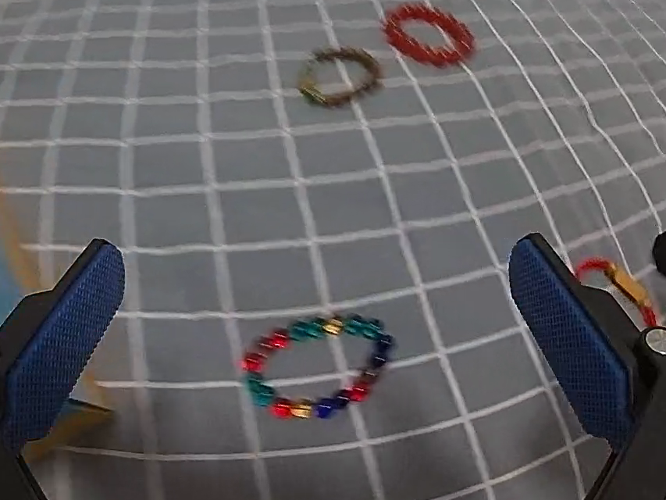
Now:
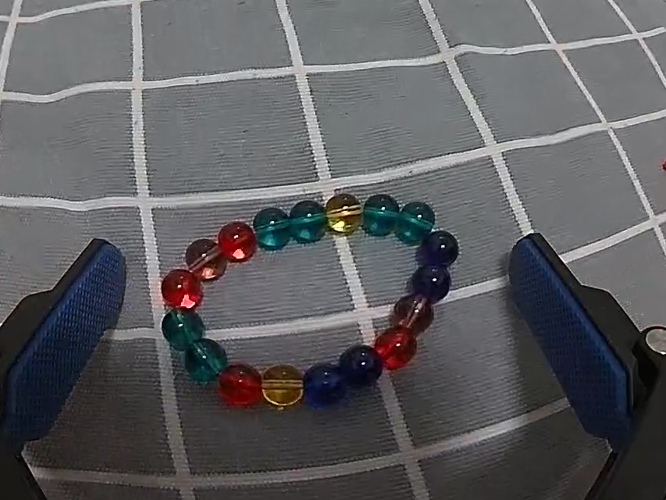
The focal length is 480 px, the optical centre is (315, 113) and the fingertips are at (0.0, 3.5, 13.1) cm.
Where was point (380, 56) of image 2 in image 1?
[358, 229]
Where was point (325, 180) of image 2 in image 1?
[326, 304]
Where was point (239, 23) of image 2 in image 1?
[276, 208]
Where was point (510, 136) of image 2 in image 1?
[432, 279]
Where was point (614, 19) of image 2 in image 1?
[525, 185]
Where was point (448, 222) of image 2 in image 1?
[390, 328]
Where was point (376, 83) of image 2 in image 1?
[356, 248]
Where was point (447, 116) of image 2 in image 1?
[395, 268]
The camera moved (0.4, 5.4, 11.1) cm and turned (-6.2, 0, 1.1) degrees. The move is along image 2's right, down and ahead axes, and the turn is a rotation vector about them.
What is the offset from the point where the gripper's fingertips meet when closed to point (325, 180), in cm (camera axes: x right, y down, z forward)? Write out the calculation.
Same point in image 1: (326, 304)
Lens distortion: too large to triangulate
Depth by eye: about 12.8 cm
Right of the camera = (x - centre x) * depth / focal length = (325 - 315) * 12.8 / 480 = 0.3 cm
Down from the camera = (y - centre y) * depth / focal length = (180 - 113) * 12.8 / 480 = 1.8 cm
Offset = (right, down, depth) - fingertips = (0.3, 1.8, 12.8) - (0.0, 3.5, 13.1) = (0.3, -1.7, -0.3) cm
Is that point where the fingertips would close? maybe
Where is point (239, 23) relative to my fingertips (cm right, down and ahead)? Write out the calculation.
Same point in image 1: (276, 208)
Lens distortion: small
With the camera's turn undone = (276, 208) rotated by (6.2, 0, -1.1) degrees = (278, 156)
Shift in y = 156 - 23 = 133 px
Pixels from centre = 156 - 113 = 43 px
Depth = (focal length * move down - pixels from centre * move ahead) / shift = (480 * 5.4 - 43 * 11.1) / 133 = (2592 - 477.3) / 133 = 2114.7 / 133 = 15.9 cm
Right of the camera = (x - centre x) * depth / focal length = (239 - 315) * 15.9 / 480 = -2.5 cm
Down from the camera = (y - centre y) * depth / focal length = (23 - 113) * 15.9 / 480 = -3.0 cm
Offset = (right, down, depth) - fingertips = (-2.5, -3.0, 15.9) - (0.0, 3.5, 13.1) = (-2.5, -6.5, 2.8) cm
Is that point where the fingertips would close? no
